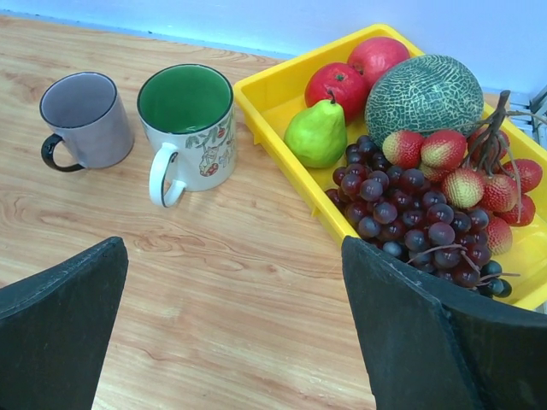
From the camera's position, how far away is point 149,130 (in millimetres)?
359

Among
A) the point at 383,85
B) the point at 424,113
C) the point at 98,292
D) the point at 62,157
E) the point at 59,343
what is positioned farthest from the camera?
the point at 62,157

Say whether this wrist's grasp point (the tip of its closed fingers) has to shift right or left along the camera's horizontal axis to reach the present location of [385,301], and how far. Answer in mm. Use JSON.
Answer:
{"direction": "right", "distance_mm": 54}

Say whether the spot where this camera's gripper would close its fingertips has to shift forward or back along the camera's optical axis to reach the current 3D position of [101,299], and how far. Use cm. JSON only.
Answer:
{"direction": "back", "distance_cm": 3.1}

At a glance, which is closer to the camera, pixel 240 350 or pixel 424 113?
pixel 240 350

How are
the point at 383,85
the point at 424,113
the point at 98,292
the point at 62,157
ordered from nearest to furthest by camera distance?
the point at 98,292, the point at 424,113, the point at 383,85, the point at 62,157

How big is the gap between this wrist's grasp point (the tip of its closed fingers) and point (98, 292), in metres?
0.05

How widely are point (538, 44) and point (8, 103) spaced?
740 mm

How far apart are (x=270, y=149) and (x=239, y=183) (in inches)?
2.25

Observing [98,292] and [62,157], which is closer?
[98,292]

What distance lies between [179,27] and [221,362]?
1.717 ft

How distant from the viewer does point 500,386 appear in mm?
67

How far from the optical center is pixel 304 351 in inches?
14.36

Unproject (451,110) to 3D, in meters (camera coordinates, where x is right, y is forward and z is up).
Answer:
(0.176, 0.383, 0.094)

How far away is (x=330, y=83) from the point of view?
1.481 feet

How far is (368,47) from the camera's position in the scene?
482 millimetres

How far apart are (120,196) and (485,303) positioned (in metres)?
0.42

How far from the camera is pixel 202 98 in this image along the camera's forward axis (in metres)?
0.43

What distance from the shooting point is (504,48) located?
1.726 ft

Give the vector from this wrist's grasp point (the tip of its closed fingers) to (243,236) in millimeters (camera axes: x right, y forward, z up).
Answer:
(-14, 273, -19)

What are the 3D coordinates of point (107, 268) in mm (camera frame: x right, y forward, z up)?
(-58, 123, -22)

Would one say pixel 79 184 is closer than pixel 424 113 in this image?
No

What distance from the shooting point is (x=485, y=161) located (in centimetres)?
38.7

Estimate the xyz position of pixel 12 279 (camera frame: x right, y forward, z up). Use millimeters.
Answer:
(-291, 379, -84)

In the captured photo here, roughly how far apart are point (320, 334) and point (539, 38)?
47.4 centimetres

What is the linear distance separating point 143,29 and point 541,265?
65.9cm

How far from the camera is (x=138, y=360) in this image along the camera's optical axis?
350 mm
